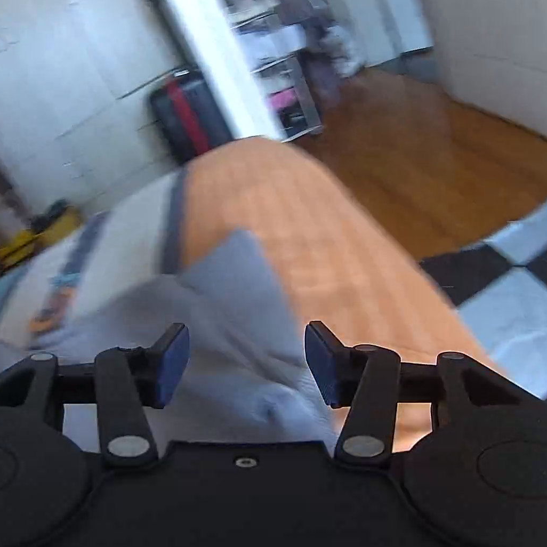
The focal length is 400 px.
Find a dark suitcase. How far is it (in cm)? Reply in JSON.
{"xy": [186, 113], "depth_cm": 115.0}
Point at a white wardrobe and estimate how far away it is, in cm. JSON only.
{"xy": [47, 37], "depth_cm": 150.9}
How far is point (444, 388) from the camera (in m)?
0.07
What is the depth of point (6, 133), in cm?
163.6
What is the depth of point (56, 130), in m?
1.72
